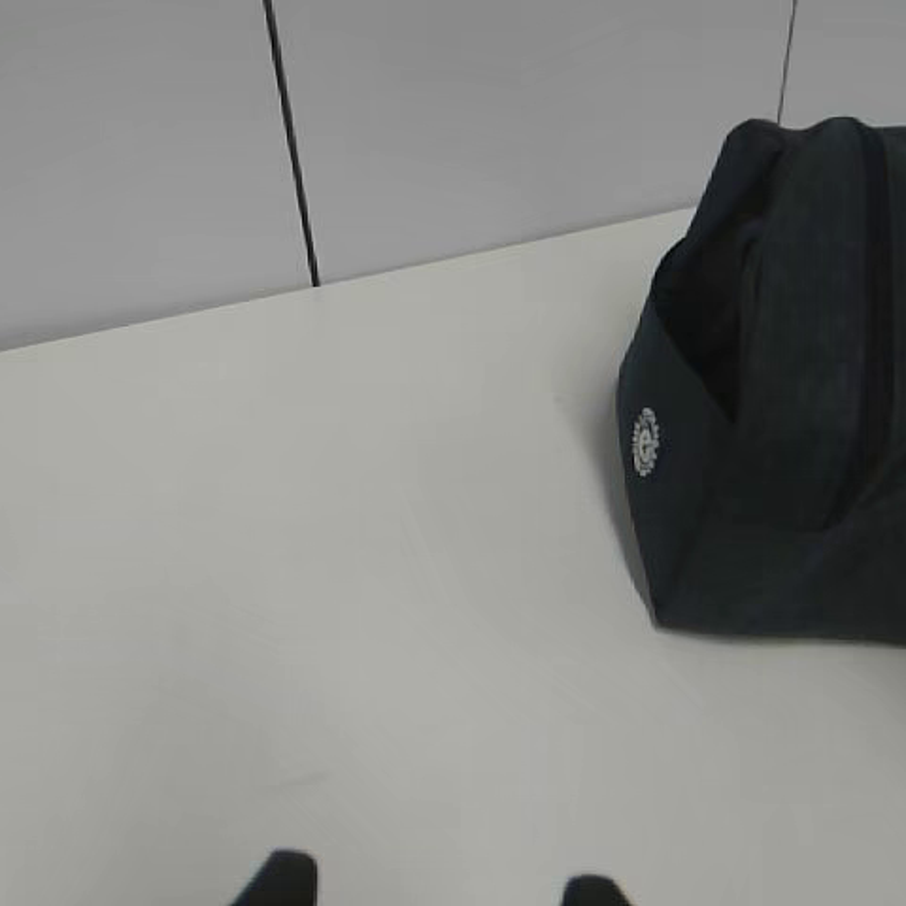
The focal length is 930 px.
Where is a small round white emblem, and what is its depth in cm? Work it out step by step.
Pixel: (646, 444)
Edge pixels: (645, 408), (645, 476)
Apparent size = 476 − 408 = 68 px
Real size ≈ 3.4 cm
Distance from the camera = focal length × real size / apparent size = 930 × 3.4 / 68 = 46.5 cm
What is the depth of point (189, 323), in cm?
67.1
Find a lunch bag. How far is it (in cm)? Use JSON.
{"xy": [816, 378], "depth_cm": 35.7}
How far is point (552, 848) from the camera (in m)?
0.355
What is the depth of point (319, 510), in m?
0.509
